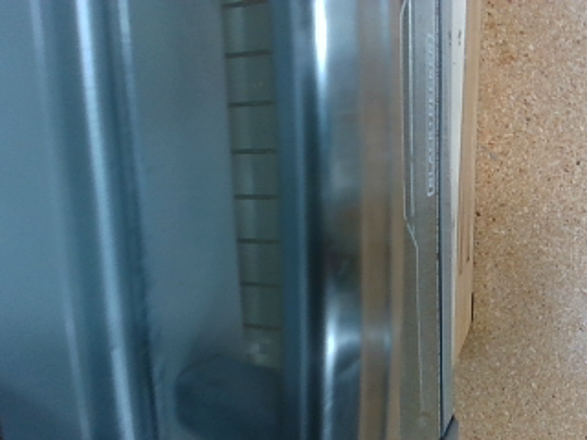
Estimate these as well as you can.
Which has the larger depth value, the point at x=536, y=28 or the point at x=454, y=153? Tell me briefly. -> That's the point at x=536, y=28.
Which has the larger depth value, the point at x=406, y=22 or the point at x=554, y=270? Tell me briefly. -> That's the point at x=554, y=270.
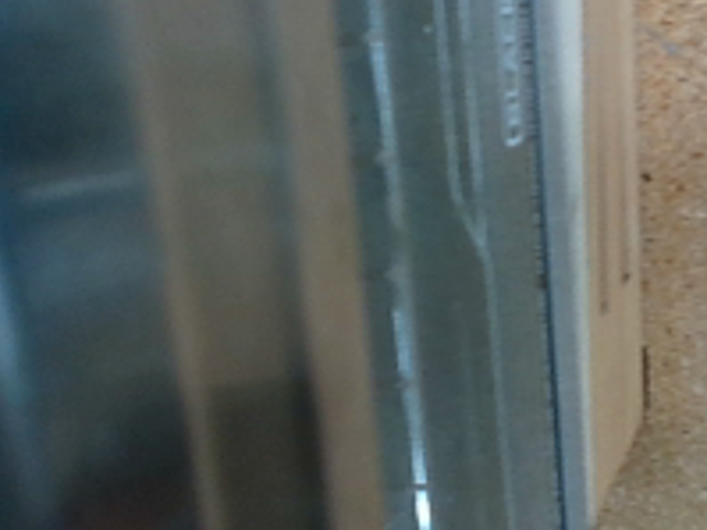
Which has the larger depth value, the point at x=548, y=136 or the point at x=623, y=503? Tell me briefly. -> That's the point at x=623, y=503.
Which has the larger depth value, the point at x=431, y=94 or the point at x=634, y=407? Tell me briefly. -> That's the point at x=634, y=407.
